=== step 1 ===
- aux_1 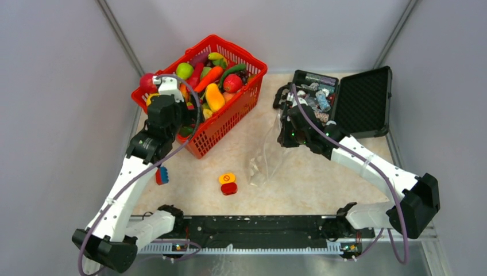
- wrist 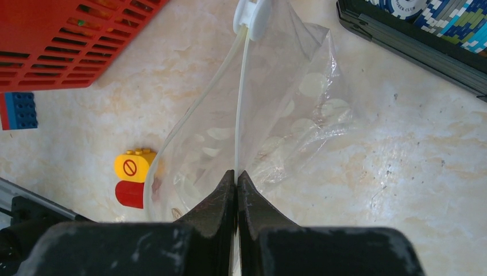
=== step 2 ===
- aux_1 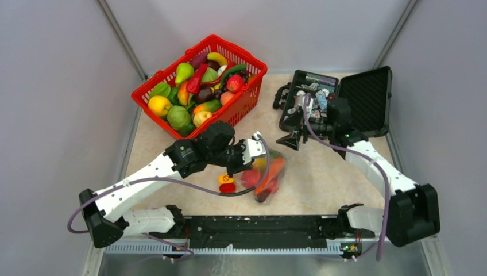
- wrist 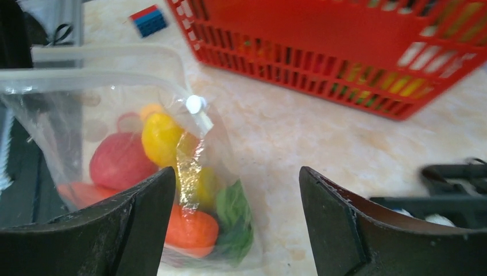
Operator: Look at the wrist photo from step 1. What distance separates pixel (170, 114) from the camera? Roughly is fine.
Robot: 14 inches
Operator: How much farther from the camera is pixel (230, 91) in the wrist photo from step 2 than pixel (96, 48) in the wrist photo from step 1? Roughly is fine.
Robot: 5 inches
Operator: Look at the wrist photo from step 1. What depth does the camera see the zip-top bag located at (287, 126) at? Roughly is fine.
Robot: 12 inches
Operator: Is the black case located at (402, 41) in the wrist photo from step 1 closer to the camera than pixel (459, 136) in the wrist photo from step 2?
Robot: yes
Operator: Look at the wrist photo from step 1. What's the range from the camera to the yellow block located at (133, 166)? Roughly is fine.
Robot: 14 inches
